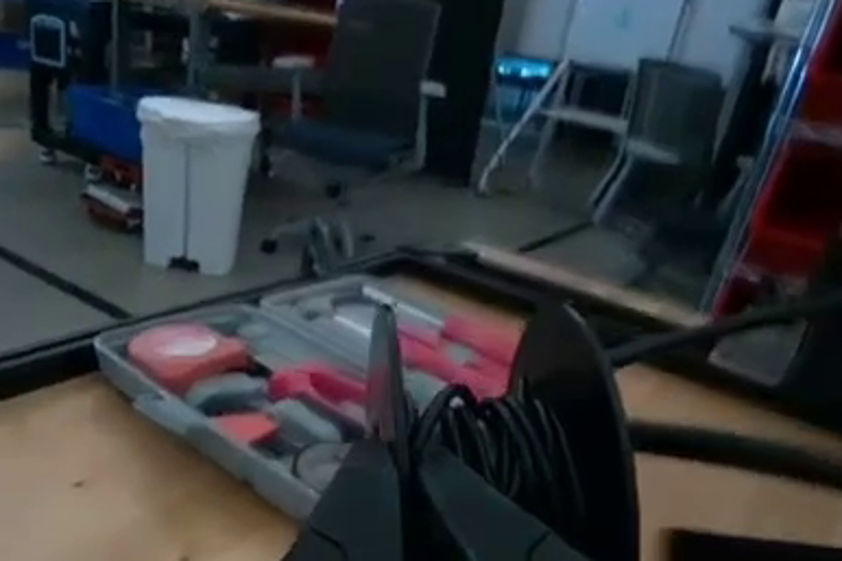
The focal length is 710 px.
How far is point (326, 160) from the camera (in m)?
3.034
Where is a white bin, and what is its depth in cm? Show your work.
Pixel: (197, 132)
Edges: (144, 177), (243, 193)
Size in pixels = sqrt((243 - 144)^2 + (193 - 177)^2) = 100 px
Real size ≈ 37.2 cm
Depth = focal length * real size / size in pixels = 710 * 37.2 / 100 = 264.1 cm
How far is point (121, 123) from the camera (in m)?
3.024
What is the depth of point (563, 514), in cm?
12.1
